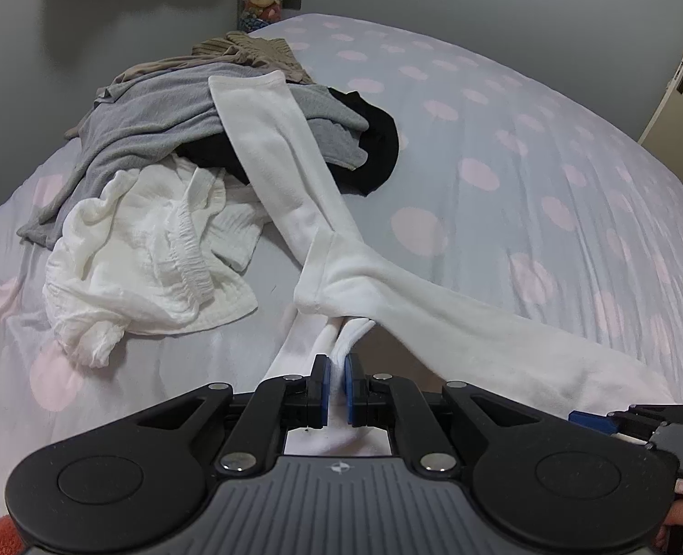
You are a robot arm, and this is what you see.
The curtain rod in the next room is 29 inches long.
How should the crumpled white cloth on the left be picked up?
Pinch a fold of it gently and lift slowly so it doesn't snag or drag other clothes along.
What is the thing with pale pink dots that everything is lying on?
A bedsheet
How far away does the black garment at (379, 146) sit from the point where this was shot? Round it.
44 centimetres
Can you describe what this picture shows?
A black two-jawed gripper is over a bed with a polka-dot sheet, with a long white garment in front of it and a pile of other clothes to the left.
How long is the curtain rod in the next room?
29 inches
